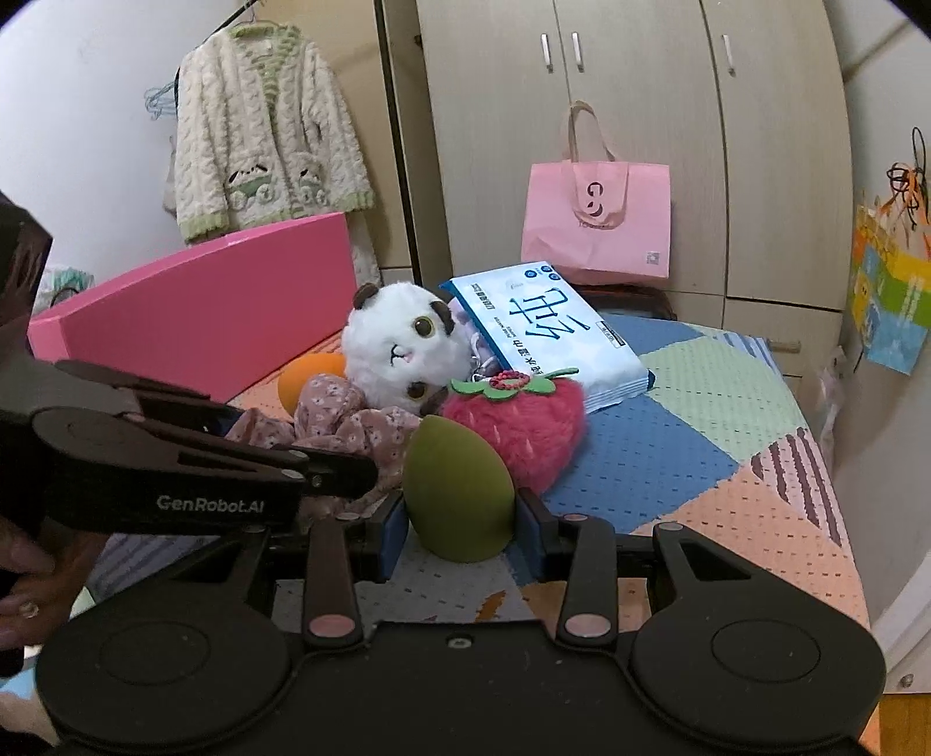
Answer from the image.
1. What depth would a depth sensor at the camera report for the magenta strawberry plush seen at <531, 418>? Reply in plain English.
That's 168 millimeters.
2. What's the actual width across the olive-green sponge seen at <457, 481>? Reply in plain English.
Something like 35 millimeters.
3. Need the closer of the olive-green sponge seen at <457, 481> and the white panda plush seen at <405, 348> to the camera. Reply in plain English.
The olive-green sponge, by the look of it.
